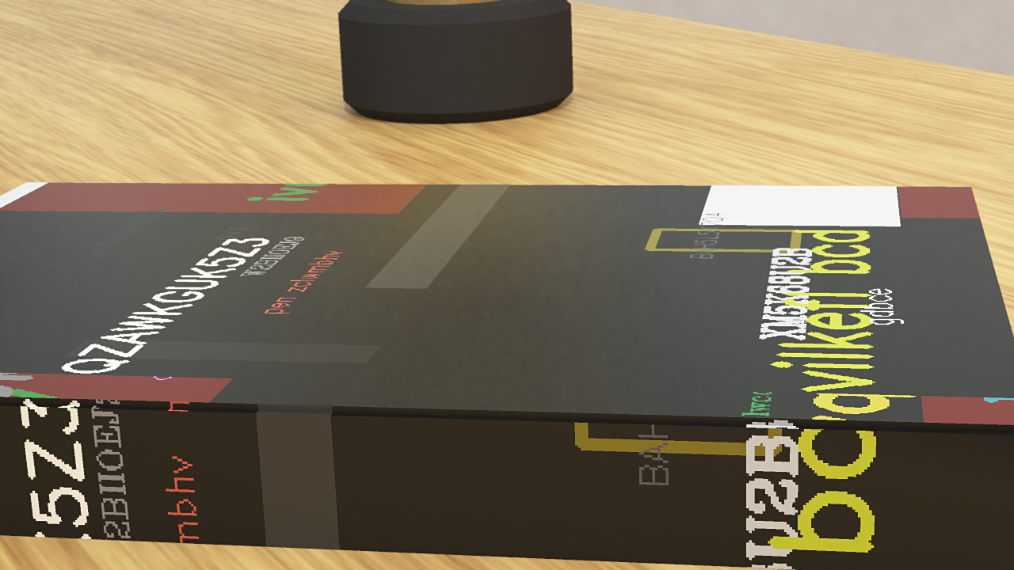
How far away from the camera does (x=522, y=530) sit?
0.244 m

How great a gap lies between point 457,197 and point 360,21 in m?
0.203

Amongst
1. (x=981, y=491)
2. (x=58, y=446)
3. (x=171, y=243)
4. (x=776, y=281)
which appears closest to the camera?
(x=981, y=491)

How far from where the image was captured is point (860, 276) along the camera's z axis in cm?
29.7

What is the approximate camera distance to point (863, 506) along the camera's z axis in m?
0.234

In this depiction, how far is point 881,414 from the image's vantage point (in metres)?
0.234

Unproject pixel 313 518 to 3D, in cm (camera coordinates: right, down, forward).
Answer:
(-2.7, 3.2, 24.9)

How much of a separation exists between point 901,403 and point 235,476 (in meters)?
0.091

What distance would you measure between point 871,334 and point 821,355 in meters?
0.012

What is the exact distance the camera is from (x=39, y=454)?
0.834ft

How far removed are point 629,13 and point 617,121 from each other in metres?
0.250

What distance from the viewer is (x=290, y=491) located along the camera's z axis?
24.9 centimetres

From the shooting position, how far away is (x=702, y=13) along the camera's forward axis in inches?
126.48

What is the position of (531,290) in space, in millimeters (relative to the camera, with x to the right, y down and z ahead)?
(4, 1, 296)

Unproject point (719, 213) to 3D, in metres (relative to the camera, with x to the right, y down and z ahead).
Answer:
(0.040, -0.014, 0.343)

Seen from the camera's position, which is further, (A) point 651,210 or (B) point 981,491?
(A) point 651,210

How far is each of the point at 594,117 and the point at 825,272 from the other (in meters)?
0.261

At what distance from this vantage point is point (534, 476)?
241 mm

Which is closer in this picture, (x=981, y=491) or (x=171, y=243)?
(x=981, y=491)

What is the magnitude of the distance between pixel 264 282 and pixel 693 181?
182 millimetres

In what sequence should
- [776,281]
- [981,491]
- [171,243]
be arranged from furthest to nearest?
[171,243]
[776,281]
[981,491]

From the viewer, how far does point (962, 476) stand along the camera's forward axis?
0.757ft
